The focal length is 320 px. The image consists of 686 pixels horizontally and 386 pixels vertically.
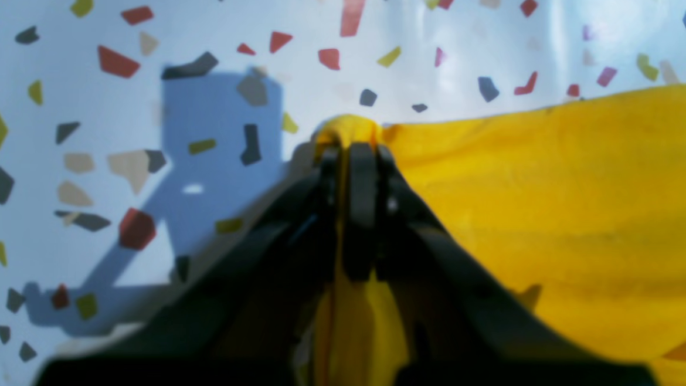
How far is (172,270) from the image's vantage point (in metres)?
0.117

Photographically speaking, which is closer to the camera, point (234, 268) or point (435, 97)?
point (234, 268)

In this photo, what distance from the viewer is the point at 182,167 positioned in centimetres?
11.7

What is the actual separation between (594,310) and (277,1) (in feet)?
0.559

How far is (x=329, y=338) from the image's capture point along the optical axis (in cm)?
11.2

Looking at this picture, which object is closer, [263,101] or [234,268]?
[234,268]

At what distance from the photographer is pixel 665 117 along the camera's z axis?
4.73 inches

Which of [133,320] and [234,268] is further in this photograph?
[133,320]

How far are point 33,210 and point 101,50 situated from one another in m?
0.061

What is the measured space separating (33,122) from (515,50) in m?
0.183

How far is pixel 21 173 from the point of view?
11.4 cm

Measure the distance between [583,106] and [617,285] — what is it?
0.236 feet

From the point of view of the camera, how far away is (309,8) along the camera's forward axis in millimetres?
121

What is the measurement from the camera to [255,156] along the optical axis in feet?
0.390

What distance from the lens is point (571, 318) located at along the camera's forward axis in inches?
4.70

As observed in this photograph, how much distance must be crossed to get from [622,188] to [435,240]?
0.326 feet

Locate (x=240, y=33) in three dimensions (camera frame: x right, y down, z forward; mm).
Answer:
(-38, -59, 119)

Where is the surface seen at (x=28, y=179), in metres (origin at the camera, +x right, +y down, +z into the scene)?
(-0.110, -0.005, 0.114)

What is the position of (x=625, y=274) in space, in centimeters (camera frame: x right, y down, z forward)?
(11.1, 3.2, 11.9)

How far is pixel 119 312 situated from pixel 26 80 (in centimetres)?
8.9

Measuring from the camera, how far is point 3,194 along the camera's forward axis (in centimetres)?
11.3
